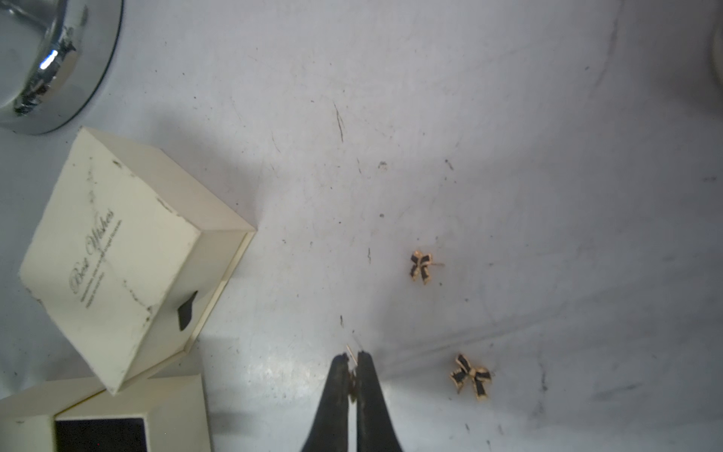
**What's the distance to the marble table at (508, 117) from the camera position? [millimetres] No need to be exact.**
106 millimeters

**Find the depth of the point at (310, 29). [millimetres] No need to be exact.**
127 millimeters

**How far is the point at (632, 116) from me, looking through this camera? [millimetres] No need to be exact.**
96 millimeters

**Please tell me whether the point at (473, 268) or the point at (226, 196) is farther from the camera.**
The point at (226, 196)

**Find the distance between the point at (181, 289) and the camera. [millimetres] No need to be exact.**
105 millimeters

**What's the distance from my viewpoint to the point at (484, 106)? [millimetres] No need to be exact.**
108 millimeters

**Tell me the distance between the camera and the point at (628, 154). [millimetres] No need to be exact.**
96 millimeters

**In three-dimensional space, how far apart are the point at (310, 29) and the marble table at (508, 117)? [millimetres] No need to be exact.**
102 millimeters

